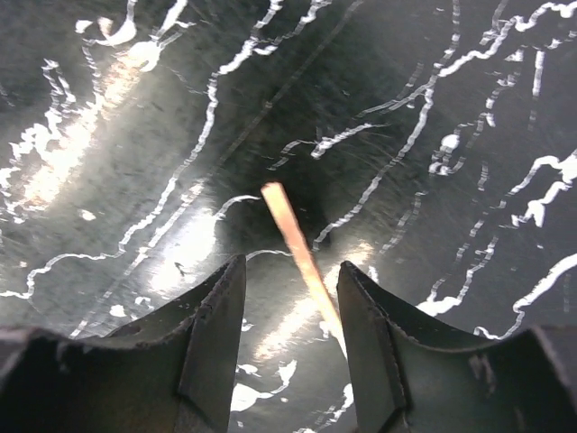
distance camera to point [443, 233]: 0.167 meters
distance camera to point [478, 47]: 0.143 meters
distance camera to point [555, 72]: 0.148 meters
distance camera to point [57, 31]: 0.132 meters
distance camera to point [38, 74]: 0.136 meters
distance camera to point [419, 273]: 0.173 meters
